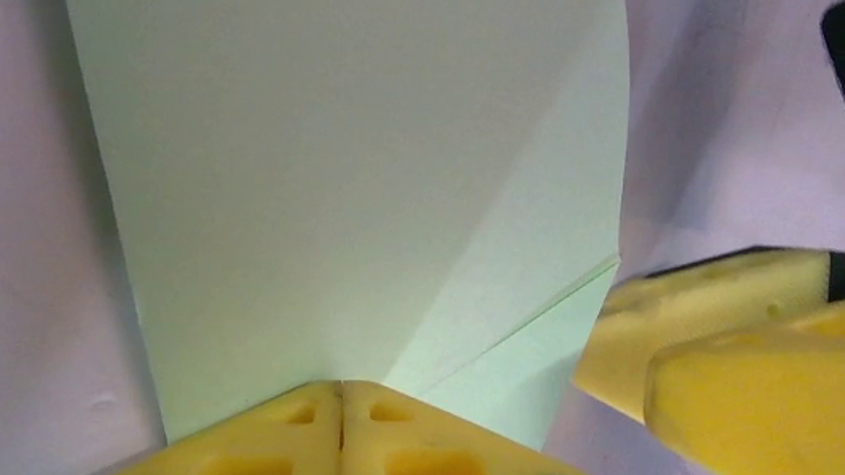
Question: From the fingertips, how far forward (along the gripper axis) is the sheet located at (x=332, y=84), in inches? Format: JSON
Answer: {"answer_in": 0.3}

